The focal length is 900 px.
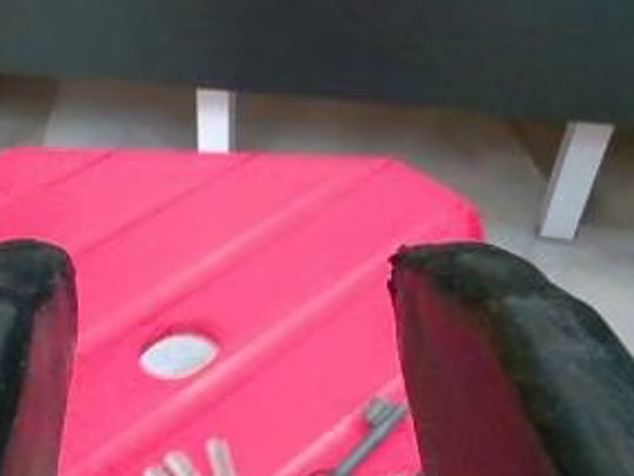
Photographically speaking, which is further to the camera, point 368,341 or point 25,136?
point 25,136

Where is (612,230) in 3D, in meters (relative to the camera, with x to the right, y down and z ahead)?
(0.330, -0.008, 1.069)

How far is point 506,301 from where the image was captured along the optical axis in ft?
0.258

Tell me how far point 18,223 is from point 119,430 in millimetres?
124

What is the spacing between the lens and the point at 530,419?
6.9cm

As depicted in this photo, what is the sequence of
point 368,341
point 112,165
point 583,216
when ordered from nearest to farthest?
point 368,341
point 112,165
point 583,216

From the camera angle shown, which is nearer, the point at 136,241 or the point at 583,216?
the point at 136,241

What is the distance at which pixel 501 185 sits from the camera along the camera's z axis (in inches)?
43.94

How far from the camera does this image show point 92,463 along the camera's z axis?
300 millimetres

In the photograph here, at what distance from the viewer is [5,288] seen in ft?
0.245

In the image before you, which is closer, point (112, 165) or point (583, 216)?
point (112, 165)

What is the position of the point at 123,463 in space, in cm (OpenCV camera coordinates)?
(-6.7, 7.8, 30.1)

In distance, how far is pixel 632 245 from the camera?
1.052 meters

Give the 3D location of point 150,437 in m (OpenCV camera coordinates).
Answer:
(-0.059, 0.070, 0.311)

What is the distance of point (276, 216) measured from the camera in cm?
40.0

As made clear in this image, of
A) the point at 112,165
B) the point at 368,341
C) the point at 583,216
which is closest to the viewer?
the point at 368,341

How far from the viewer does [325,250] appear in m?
0.386

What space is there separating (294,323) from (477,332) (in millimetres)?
276

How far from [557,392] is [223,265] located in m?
0.310

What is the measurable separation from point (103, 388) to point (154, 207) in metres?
0.102

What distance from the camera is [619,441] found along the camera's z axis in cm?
6.4

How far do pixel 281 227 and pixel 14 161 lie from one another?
0.138 meters

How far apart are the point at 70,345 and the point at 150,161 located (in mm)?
340
